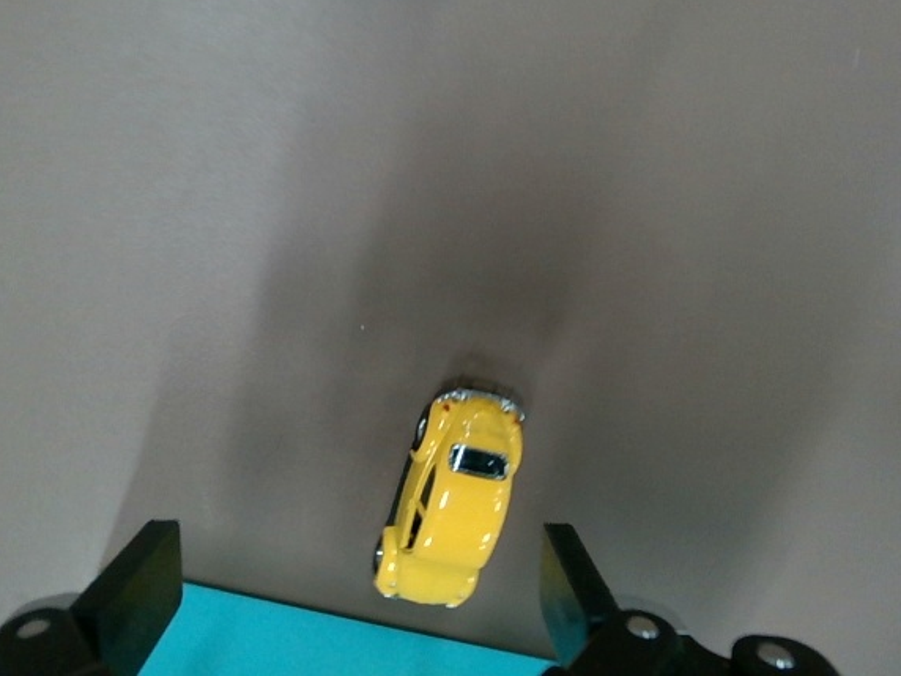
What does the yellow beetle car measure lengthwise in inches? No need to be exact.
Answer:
4
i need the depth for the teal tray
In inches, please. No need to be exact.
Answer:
11
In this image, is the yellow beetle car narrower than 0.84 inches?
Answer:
no
